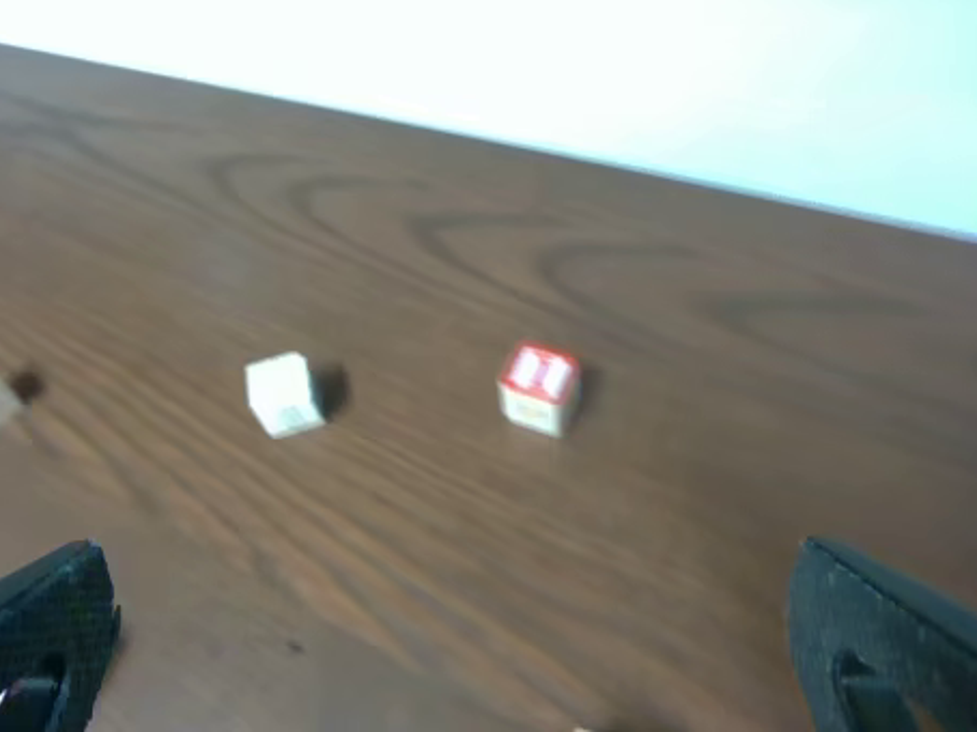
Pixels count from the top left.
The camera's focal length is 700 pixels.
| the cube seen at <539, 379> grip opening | 4.0 centimetres |
